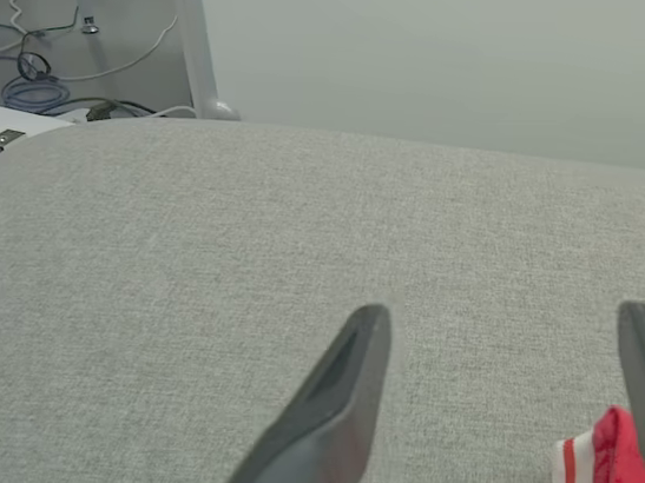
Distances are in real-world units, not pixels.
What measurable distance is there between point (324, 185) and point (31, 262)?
155mm

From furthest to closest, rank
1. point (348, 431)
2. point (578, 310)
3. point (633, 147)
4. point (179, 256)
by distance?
1. point (633, 147)
2. point (179, 256)
3. point (578, 310)
4. point (348, 431)

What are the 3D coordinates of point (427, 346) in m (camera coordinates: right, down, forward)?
(0.046, 0.047, 0.255)

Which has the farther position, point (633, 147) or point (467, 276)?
point (633, 147)

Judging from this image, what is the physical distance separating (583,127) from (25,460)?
0.585m

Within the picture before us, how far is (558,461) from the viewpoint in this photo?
0.203 m

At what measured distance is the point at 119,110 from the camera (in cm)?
116.7

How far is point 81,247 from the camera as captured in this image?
13.15 inches

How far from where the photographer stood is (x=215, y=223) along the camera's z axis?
341 mm

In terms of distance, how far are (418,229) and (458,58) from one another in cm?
35.3

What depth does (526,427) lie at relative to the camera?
0.217 meters

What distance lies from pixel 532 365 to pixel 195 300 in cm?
15.9

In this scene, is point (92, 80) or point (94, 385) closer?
point (94, 385)

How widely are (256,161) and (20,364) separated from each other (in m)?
0.183

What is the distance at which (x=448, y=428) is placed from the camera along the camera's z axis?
0.728ft

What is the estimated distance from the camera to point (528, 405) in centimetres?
22.5

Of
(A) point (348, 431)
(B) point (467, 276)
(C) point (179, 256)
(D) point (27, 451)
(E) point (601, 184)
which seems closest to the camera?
(A) point (348, 431)

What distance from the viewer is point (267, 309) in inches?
11.14

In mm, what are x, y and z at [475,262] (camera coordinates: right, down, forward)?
(80, 10, 299)

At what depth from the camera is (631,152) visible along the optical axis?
0.609m

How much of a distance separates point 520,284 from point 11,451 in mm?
224

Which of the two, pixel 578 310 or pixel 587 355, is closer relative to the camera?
pixel 587 355

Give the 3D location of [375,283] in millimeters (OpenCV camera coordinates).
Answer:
(26, 20, 290)
